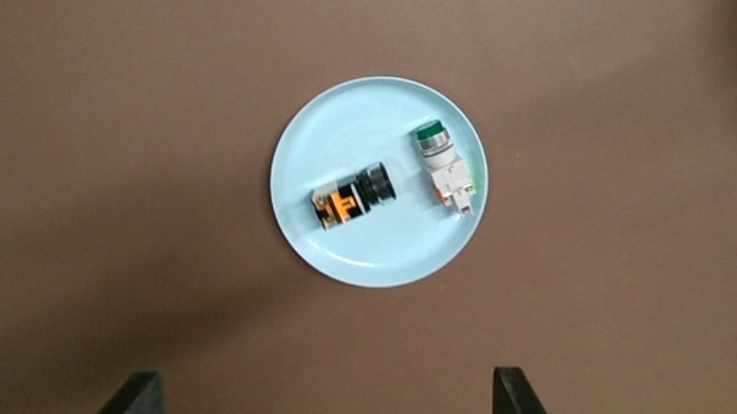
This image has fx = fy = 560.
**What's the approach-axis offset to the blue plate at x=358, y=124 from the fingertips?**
31.7 cm.

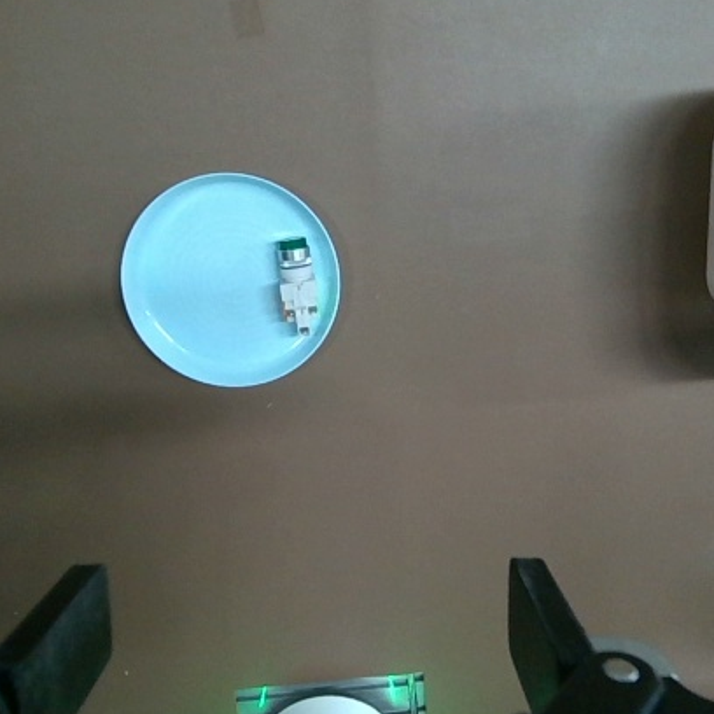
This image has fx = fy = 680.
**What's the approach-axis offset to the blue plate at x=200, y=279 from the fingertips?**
42.7 cm.

